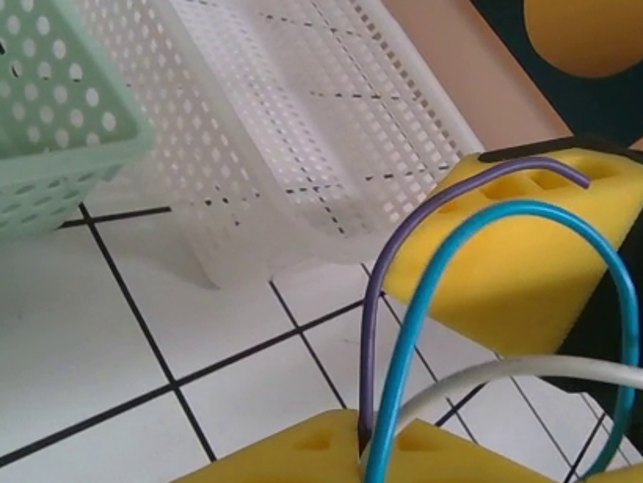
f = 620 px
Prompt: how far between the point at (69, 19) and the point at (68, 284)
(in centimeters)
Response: 12.6 cm

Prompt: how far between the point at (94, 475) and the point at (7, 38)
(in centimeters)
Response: 21.4 cm

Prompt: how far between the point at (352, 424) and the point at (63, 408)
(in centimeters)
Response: 22.7 cm

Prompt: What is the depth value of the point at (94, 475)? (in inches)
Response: 10.6 in

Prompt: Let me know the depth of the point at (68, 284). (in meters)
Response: 0.310 m

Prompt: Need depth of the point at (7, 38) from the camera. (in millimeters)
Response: 313 mm

